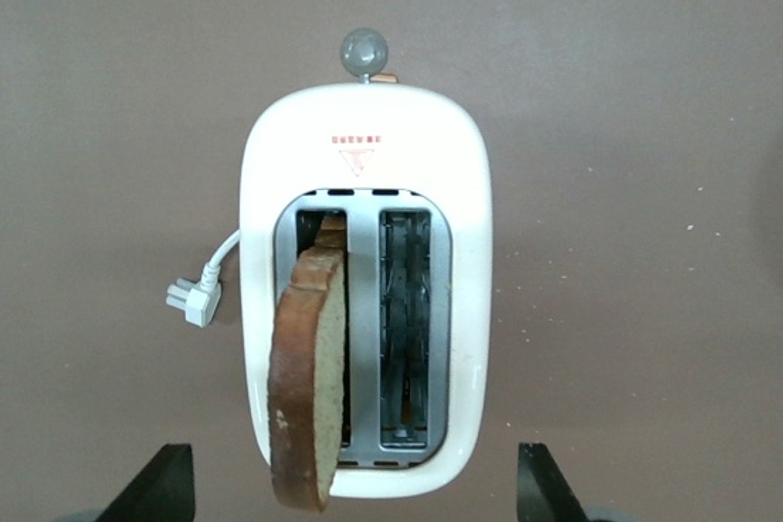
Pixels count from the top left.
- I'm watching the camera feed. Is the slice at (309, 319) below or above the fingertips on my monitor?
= above
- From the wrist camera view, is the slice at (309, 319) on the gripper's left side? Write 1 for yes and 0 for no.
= 1
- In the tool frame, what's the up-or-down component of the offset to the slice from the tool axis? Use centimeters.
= 2.9 up
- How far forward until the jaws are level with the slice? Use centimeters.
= 5.4
